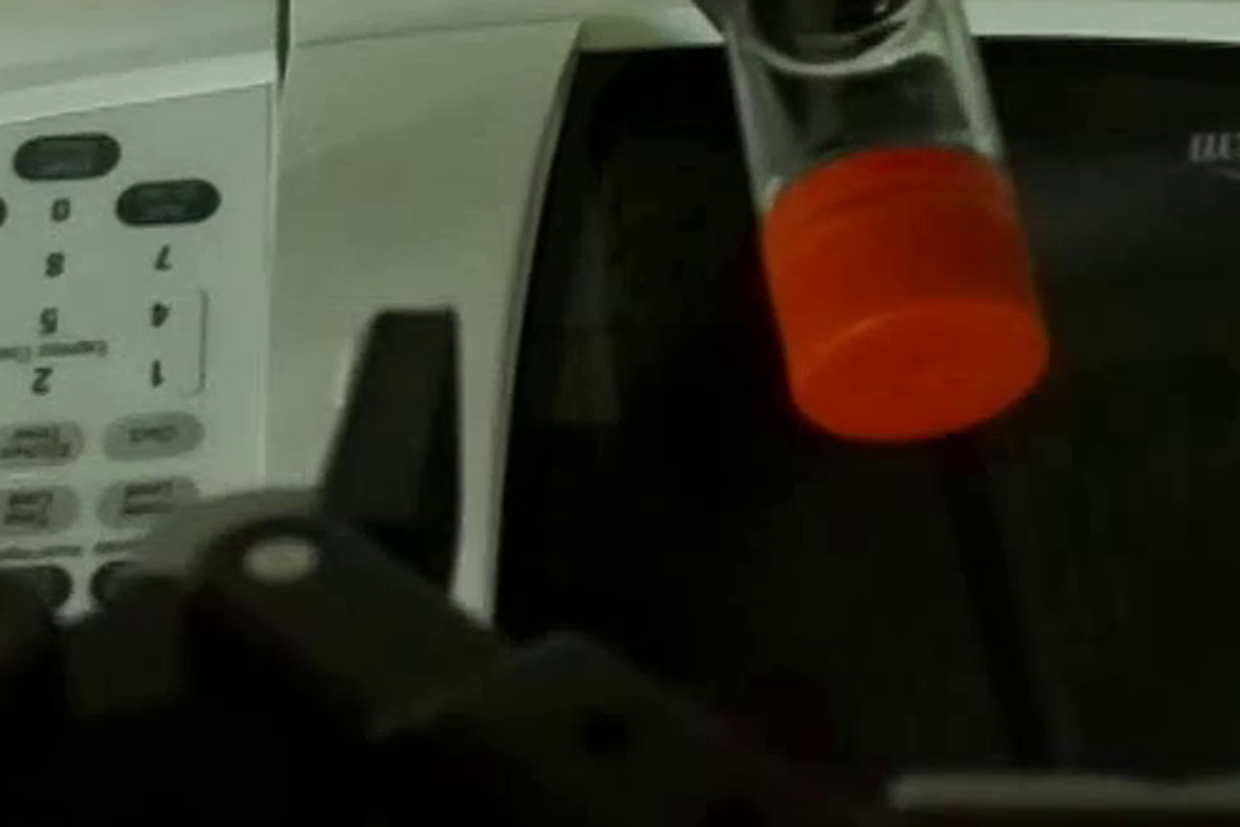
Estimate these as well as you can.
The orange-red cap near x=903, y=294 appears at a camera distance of 21.3 centimeters.
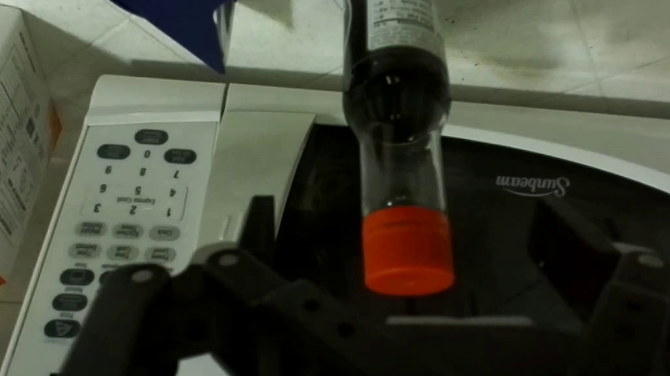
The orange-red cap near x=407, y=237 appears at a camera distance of 16.5 centimeters.
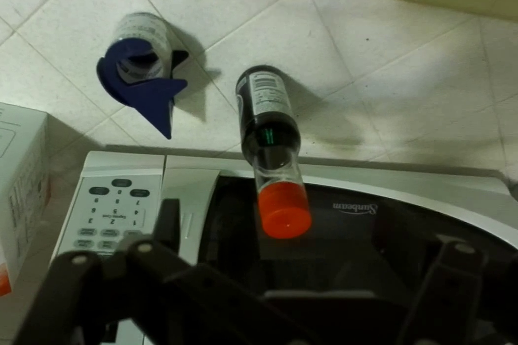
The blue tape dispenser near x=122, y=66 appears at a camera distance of 30.9 centimeters.
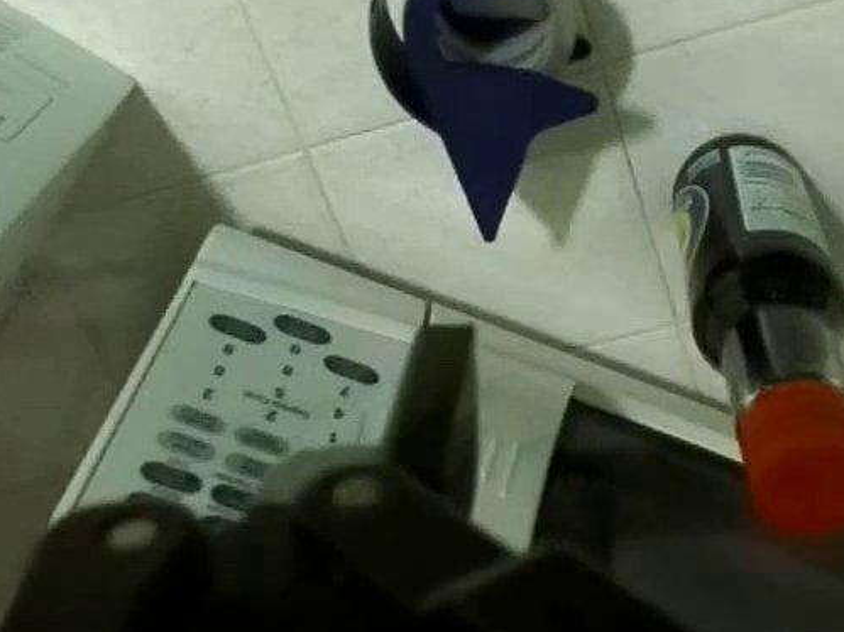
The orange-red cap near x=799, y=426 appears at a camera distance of 30.6 centimeters.
